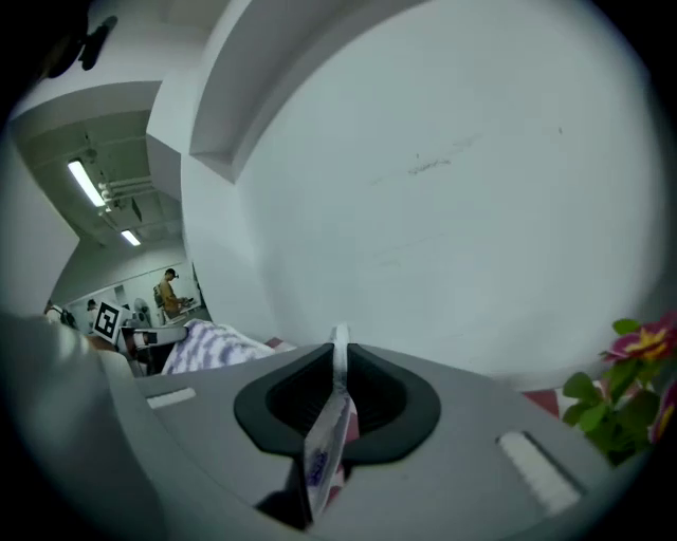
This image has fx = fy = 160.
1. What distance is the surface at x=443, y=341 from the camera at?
Approximately 7.7 inches.
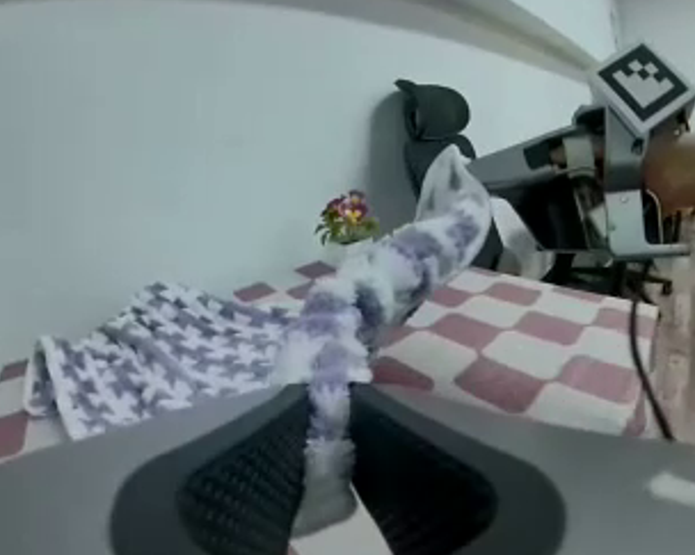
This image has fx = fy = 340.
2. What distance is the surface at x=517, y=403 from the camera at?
Approximately 12.8 inches.
